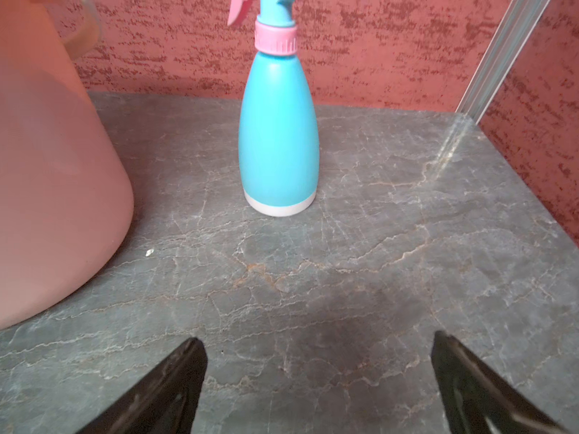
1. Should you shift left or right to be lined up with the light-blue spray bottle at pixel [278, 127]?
Left!
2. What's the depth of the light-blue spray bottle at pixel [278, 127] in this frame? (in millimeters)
197 mm.
